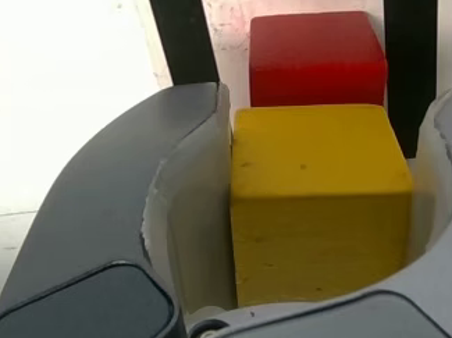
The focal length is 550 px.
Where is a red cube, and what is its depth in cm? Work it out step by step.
Location: (309, 59)
Endpoints: (249, 59), (384, 58)
Size in pixels = sqrt((384 - 249)^2 + (59 - 58)^2) = 135 px
Physical size ≈ 4.0 cm
Distance = focal length * physical size / size in pixels = 550 * 4.0 / 135 = 16.3 cm
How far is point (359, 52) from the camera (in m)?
0.162
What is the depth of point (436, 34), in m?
0.192
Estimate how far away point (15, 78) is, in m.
0.209
